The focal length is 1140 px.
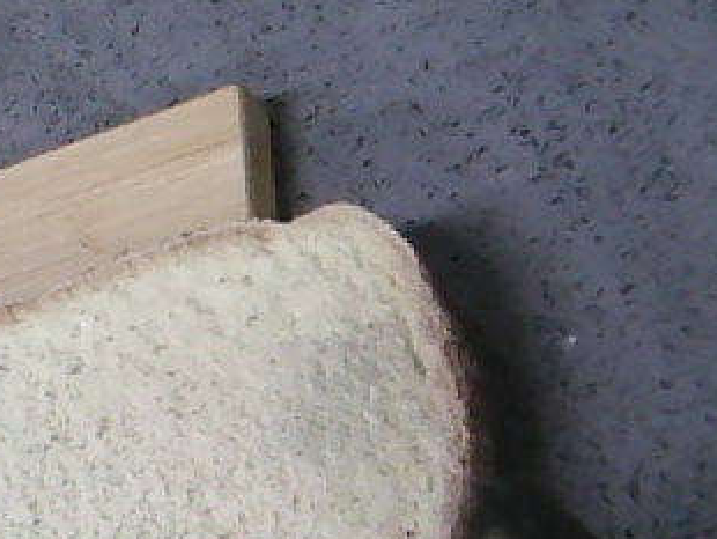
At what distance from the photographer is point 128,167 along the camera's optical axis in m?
0.31

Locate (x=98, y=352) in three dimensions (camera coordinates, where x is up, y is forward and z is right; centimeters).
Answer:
(-2.0, 26.4, -6.1)

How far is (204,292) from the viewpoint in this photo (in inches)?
10.19

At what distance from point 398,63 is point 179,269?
3.41 inches

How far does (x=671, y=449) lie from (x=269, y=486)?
0.08 m

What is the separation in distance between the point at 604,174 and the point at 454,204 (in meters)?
0.04

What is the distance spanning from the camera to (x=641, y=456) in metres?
0.24

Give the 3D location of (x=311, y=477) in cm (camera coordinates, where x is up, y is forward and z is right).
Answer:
(-4.2, 23.0, -1.0)

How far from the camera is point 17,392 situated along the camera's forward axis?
0.883ft

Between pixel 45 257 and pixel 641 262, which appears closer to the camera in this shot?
pixel 641 262

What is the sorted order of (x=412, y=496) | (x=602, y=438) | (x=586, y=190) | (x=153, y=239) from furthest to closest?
(x=153, y=239)
(x=586, y=190)
(x=602, y=438)
(x=412, y=496)

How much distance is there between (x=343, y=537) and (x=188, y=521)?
0.116 feet

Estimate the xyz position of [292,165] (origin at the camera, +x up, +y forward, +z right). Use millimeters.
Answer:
(28, 306, -18)

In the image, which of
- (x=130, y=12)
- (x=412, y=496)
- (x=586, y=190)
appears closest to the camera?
(x=412, y=496)

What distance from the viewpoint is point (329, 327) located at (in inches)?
9.56

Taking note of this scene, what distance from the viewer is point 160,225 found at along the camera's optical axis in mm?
294

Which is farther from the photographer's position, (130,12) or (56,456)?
(130,12)

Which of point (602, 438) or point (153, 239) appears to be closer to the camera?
point (602, 438)

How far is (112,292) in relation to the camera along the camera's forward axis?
0.884ft

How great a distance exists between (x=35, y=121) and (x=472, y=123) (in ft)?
0.48

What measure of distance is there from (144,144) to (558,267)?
0.382 feet

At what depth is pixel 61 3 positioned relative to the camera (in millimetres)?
373

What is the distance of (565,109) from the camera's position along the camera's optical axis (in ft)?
0.92
